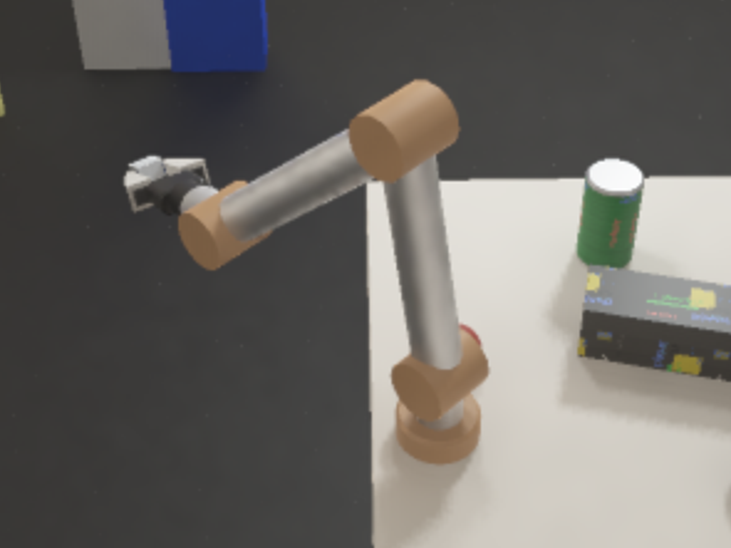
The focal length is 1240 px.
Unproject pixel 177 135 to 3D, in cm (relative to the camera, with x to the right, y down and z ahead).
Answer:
(-42.4, -31.4, 276.7)

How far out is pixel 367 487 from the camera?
6.737 feet

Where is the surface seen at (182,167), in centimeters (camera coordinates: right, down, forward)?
(-21.4, -12.5, 143.6)

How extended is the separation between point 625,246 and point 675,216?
0.437 feet

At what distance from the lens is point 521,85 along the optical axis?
114.06 inches

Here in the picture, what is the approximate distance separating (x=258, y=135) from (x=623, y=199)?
146.0 cm

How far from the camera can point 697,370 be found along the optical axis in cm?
137.2

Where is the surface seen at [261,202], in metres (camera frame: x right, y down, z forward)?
(-0.101, -0.070, 1.201)

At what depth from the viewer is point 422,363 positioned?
1.224 m

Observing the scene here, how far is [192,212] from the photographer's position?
124.7cm

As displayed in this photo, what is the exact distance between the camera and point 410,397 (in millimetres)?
1252

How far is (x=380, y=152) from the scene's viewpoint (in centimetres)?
108.0

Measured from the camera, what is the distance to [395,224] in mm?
1138

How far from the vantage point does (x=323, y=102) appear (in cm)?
285.4
